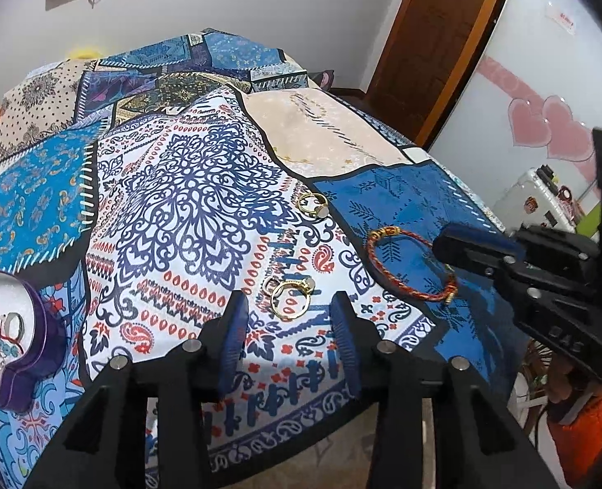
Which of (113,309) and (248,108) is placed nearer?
(113,309)

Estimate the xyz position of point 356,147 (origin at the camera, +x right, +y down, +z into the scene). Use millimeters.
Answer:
(61, -105, 258)

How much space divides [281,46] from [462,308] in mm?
1750

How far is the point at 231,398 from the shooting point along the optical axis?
89mm

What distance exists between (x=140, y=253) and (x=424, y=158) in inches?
12.60

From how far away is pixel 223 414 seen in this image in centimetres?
8.3

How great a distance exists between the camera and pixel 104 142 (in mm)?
186

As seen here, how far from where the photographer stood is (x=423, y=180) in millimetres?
238

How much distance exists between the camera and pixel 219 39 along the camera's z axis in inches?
20.05

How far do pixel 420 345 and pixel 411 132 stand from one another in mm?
1909

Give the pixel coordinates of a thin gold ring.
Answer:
[290, 297]

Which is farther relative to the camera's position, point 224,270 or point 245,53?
point 245,53

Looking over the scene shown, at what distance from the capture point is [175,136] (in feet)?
0.602

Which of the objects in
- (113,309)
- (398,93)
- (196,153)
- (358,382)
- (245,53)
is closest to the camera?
(358,382)

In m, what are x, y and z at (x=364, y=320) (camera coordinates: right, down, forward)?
(0.026, 0.030, 0.097)

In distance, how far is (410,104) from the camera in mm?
1541

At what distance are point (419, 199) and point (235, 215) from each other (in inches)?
6.35

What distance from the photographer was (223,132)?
178 mm
